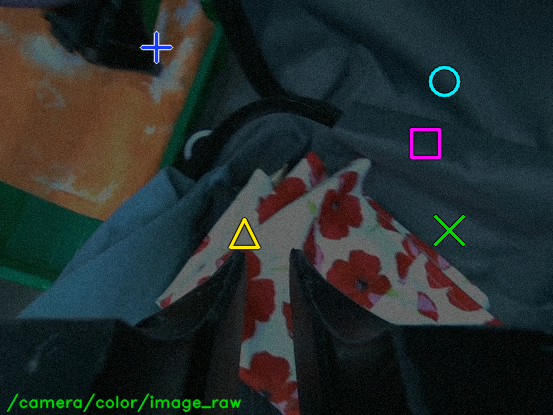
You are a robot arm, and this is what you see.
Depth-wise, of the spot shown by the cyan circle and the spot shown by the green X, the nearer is the spot shown by the cyan circle.
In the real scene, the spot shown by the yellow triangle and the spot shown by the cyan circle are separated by 203 millimeters, point to point.
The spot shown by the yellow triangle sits 262 millimeters from the camera.
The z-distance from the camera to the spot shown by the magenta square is 280 millimeters.
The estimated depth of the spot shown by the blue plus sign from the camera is 390 millimeters.
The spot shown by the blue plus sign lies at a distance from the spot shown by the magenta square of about 315 millimeters.
